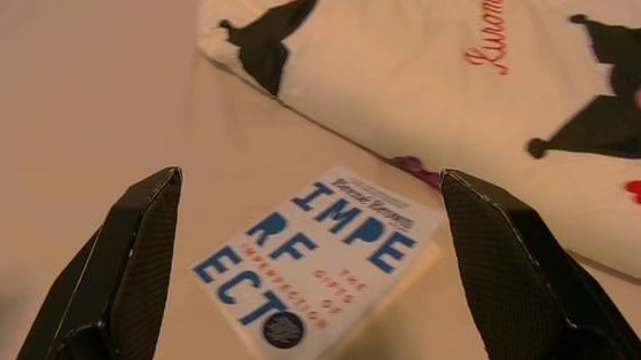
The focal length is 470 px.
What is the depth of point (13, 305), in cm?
40.8
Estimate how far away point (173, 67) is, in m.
0.603
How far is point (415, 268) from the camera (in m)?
0.425
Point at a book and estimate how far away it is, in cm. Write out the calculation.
Pixel: (319, 270)
Edges: (236, 331), (393, 191)
Size in pixels = √((393 - 236)² + (331 - 191)²) = 210 px
True size ≈ 19.0 cm
Depth = focal length · true size / size in pixels = 470 · 19.0 / 210 = 42.5 cm
